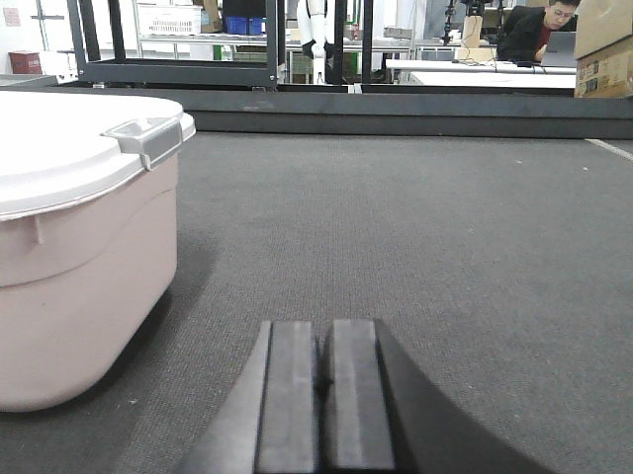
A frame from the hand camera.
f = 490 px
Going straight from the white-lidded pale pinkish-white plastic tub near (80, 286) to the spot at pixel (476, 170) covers 25 in.
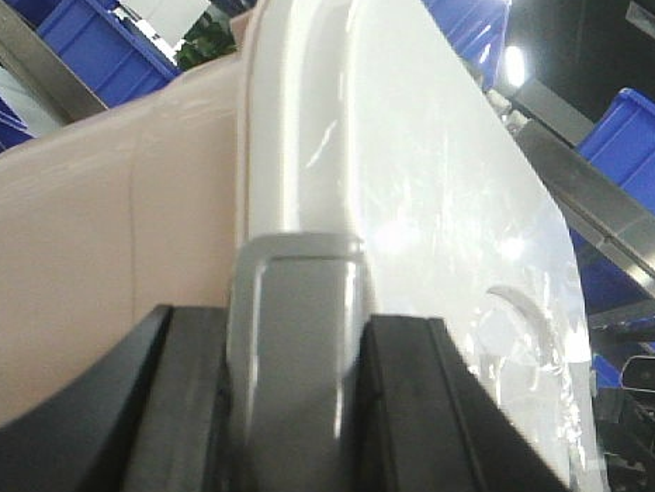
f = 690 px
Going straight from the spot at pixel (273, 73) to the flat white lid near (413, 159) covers 2 in.
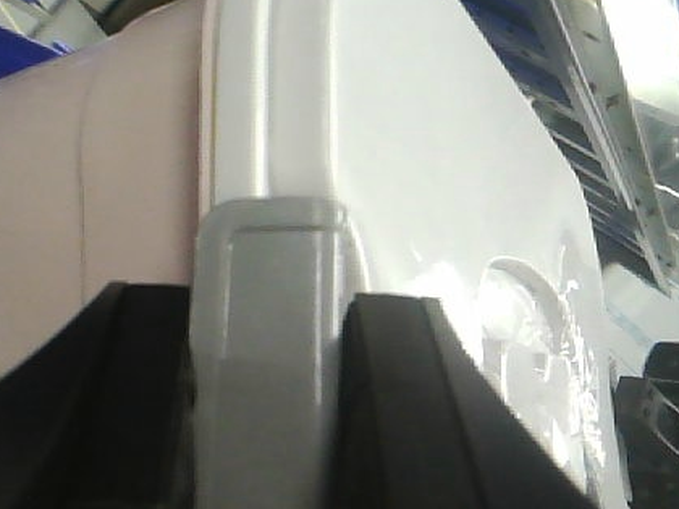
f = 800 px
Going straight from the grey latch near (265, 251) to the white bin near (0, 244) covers 3 in.
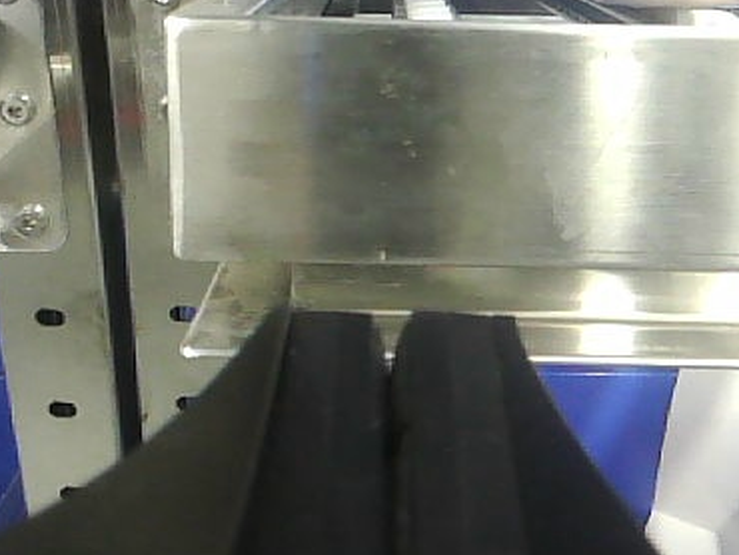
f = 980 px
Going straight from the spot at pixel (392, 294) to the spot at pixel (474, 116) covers 2 in.
